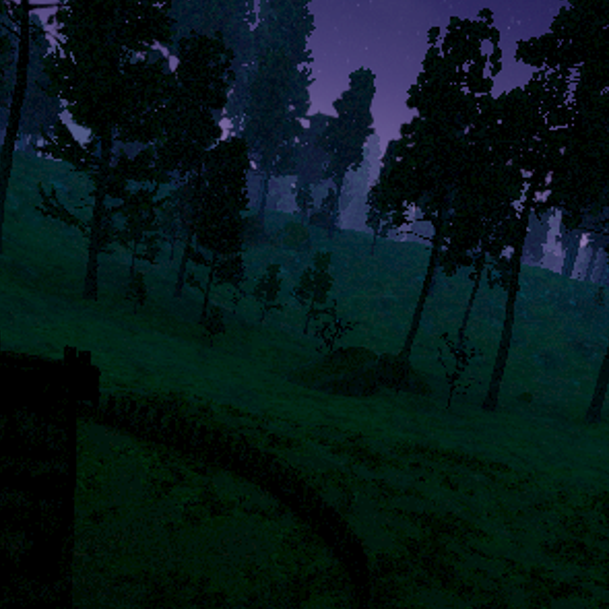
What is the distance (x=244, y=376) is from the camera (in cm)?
5035

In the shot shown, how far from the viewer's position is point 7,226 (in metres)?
79.5

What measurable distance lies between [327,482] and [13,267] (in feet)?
153

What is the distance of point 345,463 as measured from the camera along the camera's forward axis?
31699 mm

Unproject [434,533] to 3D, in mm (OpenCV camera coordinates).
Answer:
(5030, 8993, 24593)

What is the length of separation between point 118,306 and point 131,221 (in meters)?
13.0

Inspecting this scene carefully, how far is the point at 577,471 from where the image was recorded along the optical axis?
1491 inches

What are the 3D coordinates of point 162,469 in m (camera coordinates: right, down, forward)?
(-5.35, 6.27, 25.21)

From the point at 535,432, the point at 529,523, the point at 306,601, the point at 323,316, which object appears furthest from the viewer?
the point at 323,316

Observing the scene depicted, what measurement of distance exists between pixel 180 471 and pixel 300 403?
19.1 meters

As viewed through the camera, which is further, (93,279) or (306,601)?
(93,279)

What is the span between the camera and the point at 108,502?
23820 mm

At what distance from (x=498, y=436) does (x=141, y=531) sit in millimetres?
28545

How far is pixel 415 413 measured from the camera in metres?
46.7

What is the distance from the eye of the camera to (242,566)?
20.9 m

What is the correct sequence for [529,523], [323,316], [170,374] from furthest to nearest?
[323,316] → [170,374] → [529,523]

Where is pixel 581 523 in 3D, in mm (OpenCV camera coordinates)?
(13223, 10382, 29053)

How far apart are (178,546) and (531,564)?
13196mm

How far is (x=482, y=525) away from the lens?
26806mm

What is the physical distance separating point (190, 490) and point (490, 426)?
2868cm

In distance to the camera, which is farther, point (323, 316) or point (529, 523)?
point (323, 316)

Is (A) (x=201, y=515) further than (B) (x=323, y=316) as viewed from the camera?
No

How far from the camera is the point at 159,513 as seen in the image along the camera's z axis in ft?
76.2
